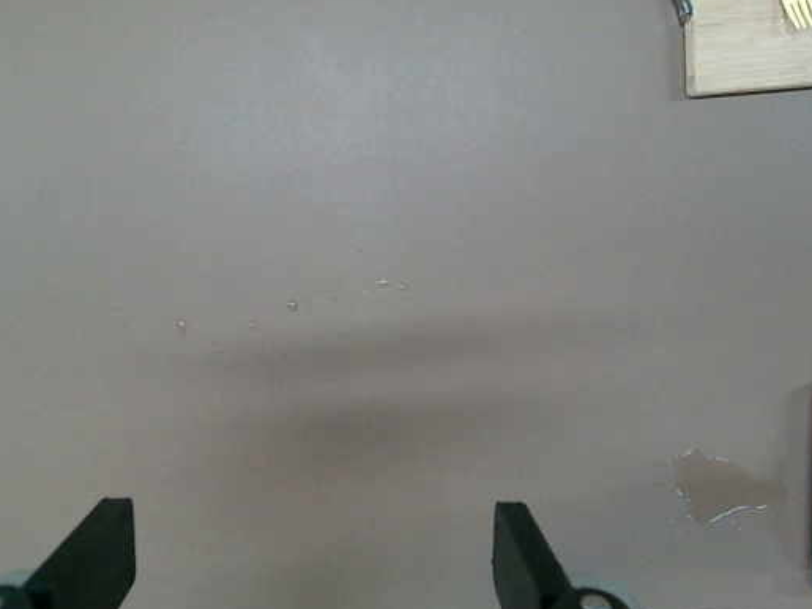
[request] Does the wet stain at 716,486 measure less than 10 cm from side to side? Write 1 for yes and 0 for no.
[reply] 1
